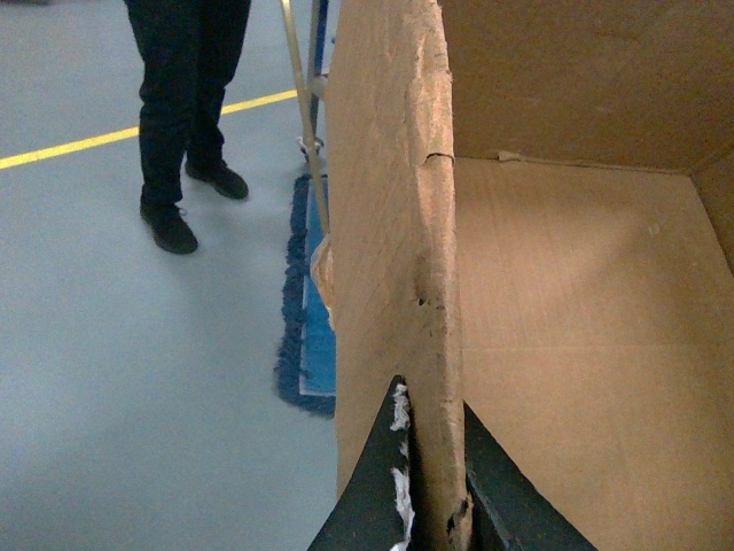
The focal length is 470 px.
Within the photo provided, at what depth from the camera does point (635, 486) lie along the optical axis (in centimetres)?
26.9

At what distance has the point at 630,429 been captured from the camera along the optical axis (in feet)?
0.919

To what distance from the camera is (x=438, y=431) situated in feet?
0.243

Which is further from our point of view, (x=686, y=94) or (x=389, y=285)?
(x=686, y=94)

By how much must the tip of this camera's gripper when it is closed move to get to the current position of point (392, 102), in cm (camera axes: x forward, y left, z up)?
(0.7, 0.6, 6.5)

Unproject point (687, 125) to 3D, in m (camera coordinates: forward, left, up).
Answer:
(0.320, -0.210, 0.110)

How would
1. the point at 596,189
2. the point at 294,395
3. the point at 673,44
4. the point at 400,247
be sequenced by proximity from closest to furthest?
the point at 400,247
the point at 673,44
the point at 596,189
the point at 294,395

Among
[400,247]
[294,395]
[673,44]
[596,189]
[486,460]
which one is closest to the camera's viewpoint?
[486,460]

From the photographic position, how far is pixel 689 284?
337 mm

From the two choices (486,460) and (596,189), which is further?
(596,189)

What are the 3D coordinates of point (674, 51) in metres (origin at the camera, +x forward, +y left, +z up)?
(0.260, -0.163, 0.131)

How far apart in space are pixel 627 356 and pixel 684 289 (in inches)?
3.16

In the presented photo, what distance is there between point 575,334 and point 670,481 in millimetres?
100

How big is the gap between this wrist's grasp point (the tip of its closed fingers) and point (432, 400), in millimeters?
24

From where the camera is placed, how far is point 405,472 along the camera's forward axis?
6.8 centimetres

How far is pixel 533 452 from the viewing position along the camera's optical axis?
0.855ft

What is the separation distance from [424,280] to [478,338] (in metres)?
0.208

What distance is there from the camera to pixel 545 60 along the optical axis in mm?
257

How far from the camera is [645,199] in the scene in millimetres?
360

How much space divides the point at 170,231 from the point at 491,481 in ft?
5.004

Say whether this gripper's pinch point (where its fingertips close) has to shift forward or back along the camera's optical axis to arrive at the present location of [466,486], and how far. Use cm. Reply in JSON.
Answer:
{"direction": "back", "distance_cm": 3.1}

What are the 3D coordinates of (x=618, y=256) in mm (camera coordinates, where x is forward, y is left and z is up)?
(332, -169, 21)

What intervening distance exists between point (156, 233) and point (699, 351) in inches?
57.18

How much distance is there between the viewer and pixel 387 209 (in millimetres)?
108

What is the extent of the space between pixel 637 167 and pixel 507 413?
9.17 inches

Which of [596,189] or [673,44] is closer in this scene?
[673,44]

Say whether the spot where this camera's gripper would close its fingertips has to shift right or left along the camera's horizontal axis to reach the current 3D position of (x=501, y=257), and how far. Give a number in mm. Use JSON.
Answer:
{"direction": "right", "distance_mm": 70}
